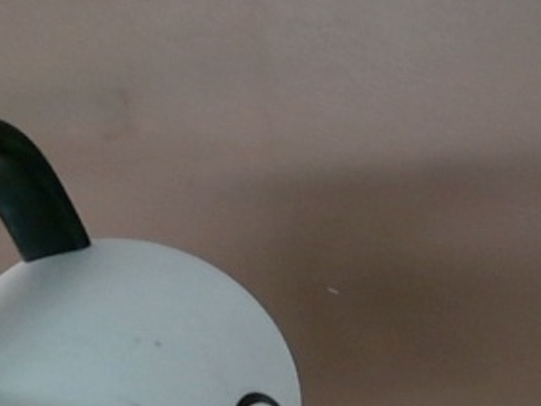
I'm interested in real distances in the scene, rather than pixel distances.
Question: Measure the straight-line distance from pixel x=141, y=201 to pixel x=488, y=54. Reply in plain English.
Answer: ~9.0 inches

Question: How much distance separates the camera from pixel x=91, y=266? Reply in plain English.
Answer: Depth: 6.9 inches.

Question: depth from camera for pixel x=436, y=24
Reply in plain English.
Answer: Maybe 17.2 inches.

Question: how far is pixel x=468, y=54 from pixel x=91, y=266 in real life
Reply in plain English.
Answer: 12.7 inches

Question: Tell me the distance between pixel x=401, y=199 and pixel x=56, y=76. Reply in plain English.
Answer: That's roughly 8.8 inches.

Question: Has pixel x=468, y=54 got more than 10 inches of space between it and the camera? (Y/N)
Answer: Y.

